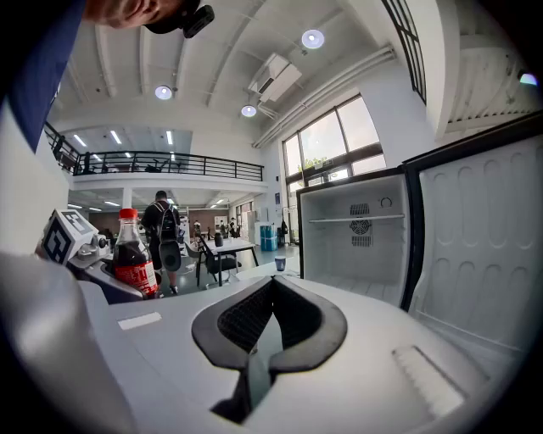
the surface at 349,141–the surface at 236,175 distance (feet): 13.7
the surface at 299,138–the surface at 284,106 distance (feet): 4.5
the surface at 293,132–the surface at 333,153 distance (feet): 6.8
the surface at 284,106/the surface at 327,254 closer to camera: surface at 327,254
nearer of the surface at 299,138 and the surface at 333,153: surface at 333,153
